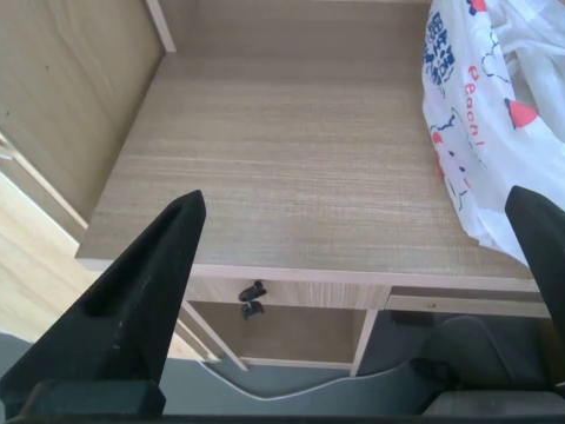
Of the surface at x=157, y=39 and the surface at x=557, y=57, which has the smaller depth?
[1] the surface at x=157, y=39 [2] the surface at x=557, y=57
2
How far would I have to move to get from the surface at x=157, y=39 to the surface at x=557, y=57 in a straight line?
[1] 51.2 cm [2] 27.8 cm
1
Which lies at the greater depth: the surface at x=31, y=242 or the surface at x=449, y=51?
[1] the surface at x=31, y=242 [2] the surface at x=449, y=51
1
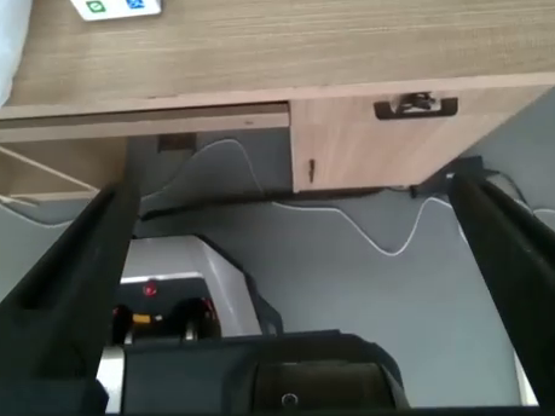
Of the surface at x=230, y=81 and the surface at x=258, y=276, which has the smaller depth?
[1] the surface at x=258, y=276 [2] the surface at x=230, y=81
2
How far would I have to move to get from the surface at x=122, y=80 to the surface at x=230, y=81 in a straight line?
[1] 5.9 cm [2] 12.5 cm [3] 2.8 cm
2
Which lies at the greater depth: the surface at x=146, y=207 or the surface at x=196, y=249?
[1] the surface at x=146, y=207 [2] the surface at x=196, y=249
1
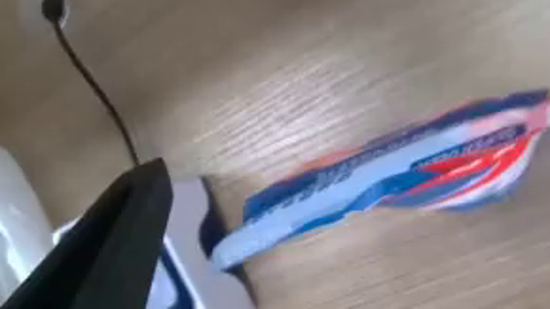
Of the surface at x=277, y=78 and the surface at x=499, y=31, which has the smaller depth?
[1] the surface at x=277, y=78 [2] the surface at x=499, y=31
2
How far would I have to move to get from the surface at x=387, y=33 to the surface at x=277, y=78 in a straight line?
[1] 20.0 cm [2] 30.9 cm [3] 13.0 cm [4] 8.4 cm
4
Which lies at the greater depth: the surface at x=42, y=80 or the surface at x=374, y=42?
[1] the surface at x=42, y=80 [2] the surface at x=374, y=42
1
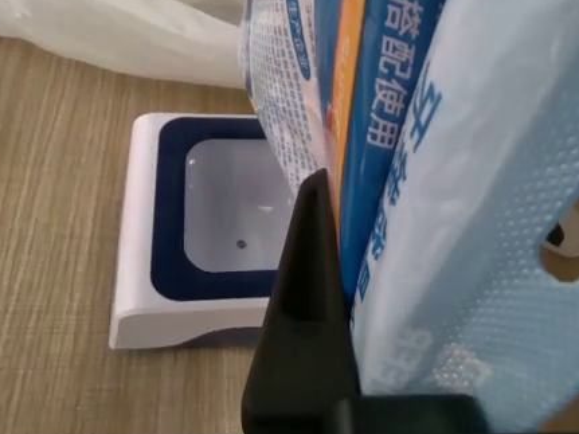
Of the surface at x=524, y=246 and the surface at x=320, y=316, which has the smaller depth?
[1] the surface at x=320, y=316 [2] the surface at x=524, y=246
2
How far would I have to move to get from the surface at x=153, y=227 to the surface at x=343, y=337 in a straight line?
[1] 11.9 cm [2] 3.0 cm [3] 1.5 cm [4] 6.0 cm
1
Which lies at the greater depth: the surface at x=69, y=262 or the surface at x=402, y=165?
[1] the surface at x=402, y=165 [2] the surface at x=69, y=262
2
